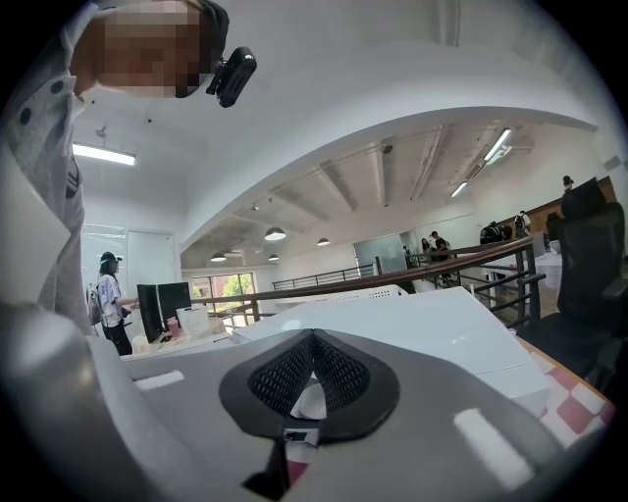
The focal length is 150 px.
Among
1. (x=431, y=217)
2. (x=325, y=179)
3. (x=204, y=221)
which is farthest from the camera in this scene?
(x=431, y=217)

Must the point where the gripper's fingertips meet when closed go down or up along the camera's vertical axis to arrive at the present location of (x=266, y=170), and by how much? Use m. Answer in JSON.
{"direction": "up", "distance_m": 0.944}

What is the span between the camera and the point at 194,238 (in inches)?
95.46

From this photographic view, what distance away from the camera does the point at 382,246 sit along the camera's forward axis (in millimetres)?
5169

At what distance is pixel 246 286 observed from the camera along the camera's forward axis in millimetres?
5155

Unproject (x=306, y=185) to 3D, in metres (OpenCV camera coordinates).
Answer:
(-0.237, -1.945, 4.079)

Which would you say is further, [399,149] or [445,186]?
[445,186]

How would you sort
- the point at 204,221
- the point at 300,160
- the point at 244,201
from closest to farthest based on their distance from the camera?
the point at 300,160 → the point at 244,201 → the point at 204,221

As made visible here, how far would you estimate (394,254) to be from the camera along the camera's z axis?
4966 millimetres

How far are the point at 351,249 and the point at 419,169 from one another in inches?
135.82

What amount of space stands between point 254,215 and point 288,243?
183.6 cm

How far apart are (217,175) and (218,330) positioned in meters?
2.211

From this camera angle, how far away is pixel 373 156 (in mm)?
3091

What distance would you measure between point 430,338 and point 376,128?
1.468 m

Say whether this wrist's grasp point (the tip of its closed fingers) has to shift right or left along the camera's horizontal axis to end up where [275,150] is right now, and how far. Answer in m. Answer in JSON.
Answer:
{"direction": "left", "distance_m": 0.424}

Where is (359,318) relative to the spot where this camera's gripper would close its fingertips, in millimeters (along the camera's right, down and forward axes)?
(91, 71, 154)

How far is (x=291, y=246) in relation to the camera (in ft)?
19.190

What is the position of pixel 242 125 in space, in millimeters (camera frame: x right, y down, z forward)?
(-1099, -1956, 1718)

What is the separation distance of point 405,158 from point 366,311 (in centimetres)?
439.6

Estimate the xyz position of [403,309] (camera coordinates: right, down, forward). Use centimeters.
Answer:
(16.5, 10.5, 24.2)

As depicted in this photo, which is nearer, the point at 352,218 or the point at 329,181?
the point at 329,181

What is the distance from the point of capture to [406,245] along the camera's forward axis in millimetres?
4778

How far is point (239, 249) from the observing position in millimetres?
5149

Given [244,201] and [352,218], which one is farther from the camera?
[352,218]

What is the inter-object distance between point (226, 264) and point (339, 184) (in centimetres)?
472.9

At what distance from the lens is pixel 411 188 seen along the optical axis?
175.40 inches

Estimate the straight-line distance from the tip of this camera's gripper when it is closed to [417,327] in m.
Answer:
0.162
